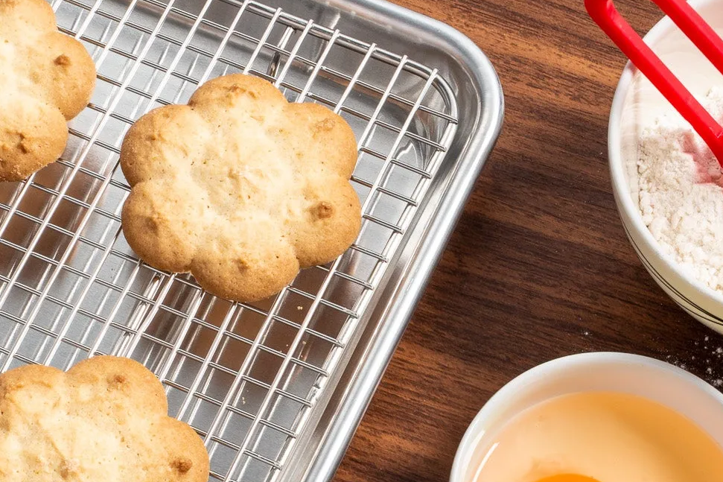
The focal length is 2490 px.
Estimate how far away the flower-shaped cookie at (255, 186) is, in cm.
70.3
